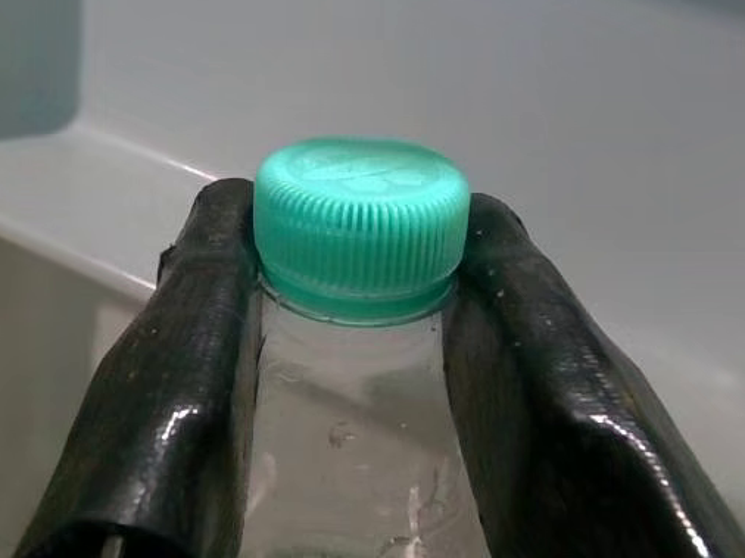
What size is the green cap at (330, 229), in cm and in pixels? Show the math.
True span ~ 2.7 cm
Edge pixels: (255, 225), (464, 237)
Span in pixels = sqrt((464 - 255)**2 + (237 - 225)**2) = 209 px
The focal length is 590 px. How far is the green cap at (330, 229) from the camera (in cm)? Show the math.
Depth = focal length * true span / span in pixels = 590 * 2.7 / 209 = 7.6 cm
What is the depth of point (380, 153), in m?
0.09
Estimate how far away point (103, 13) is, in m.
0.21
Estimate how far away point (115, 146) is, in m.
0.23
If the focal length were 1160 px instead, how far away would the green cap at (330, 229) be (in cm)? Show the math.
Depth = focal length * true span / span in pixels = 1160 * 2.7 / 209 = 15.0 cm
